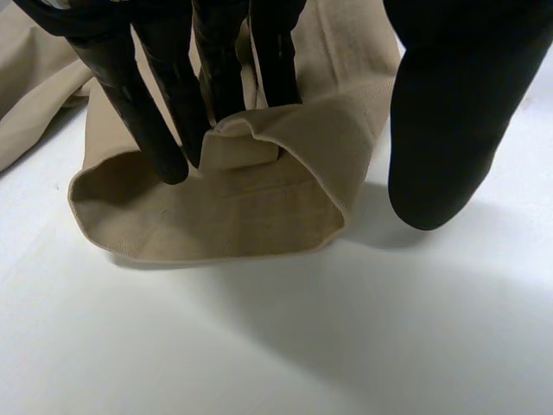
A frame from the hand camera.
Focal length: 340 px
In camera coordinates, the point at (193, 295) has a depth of 5.7 inches.
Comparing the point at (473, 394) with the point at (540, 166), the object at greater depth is the point at (540, 166).
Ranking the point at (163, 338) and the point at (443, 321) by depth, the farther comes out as the point at (163, 338).
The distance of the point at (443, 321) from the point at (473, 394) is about 0.8 inches.
